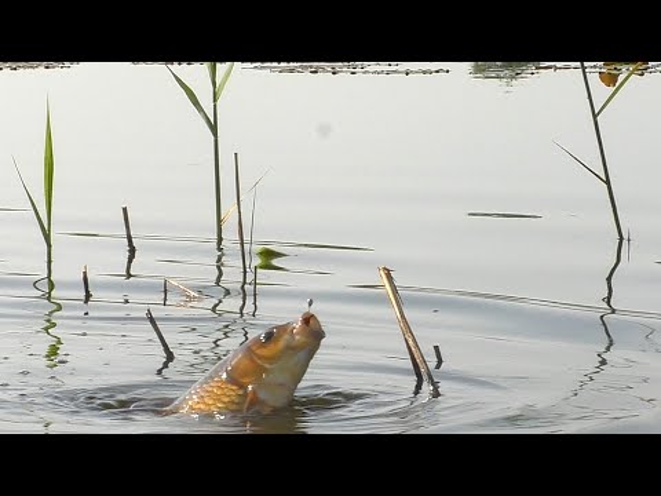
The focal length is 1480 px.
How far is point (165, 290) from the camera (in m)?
6.992
